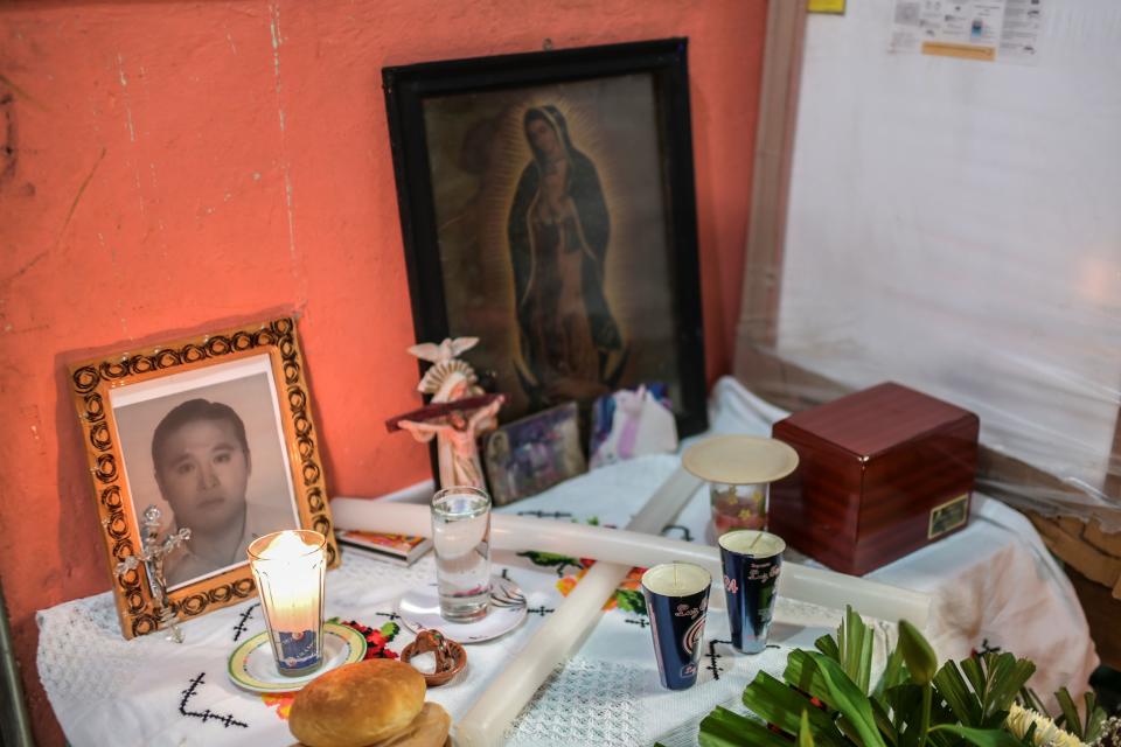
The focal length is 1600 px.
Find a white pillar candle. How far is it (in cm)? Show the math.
Position in the image: (643, 554)
Edges: (331, 503), (928, 606)
Size in the image = √((928 - 331)² + (606 - 503)²) = 606 px
True size ≈ 49.1 cm
Depth = focal length · true size / size in the image = 1600 · 49.1 / 606 = 129.6 cm
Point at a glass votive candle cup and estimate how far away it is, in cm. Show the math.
Position in the image: (292, 595)
Edges: (285, 530), (299, 675)
Size in the image = √((299 - 285)² + (675 - 530)²) = 146 px
True size ≈ 10.9 cm
Depth = focal length · true size / size in the image = 1600 · 10.9 / 146 = 119.5 cm
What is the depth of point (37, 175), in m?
1.199
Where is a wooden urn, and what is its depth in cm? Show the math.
Position in the image: (875, 476)
Edges: (770, 528), (977, 427)
Size in the image = √((977 - 770)² + (528 - 427)²) = 230 px
True size ≈ 19.5 cm
Depth = focal length · true size / size in the image = 1600 · 19.5 / 230 = 135.7 cm
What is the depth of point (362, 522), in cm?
137.7
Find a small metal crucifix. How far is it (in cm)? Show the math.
Position in the image: (157, 566)
Edges: (150, 505), (168, 640)
Size in the image = √((168 - 150)² + (640 - 505)²) = 136 px
True size ≈ 10.6 cm
Depth = focal length · true size / size in the image = 1600 · 10.6 / 136 = 124.7 cm
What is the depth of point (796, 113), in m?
1.560
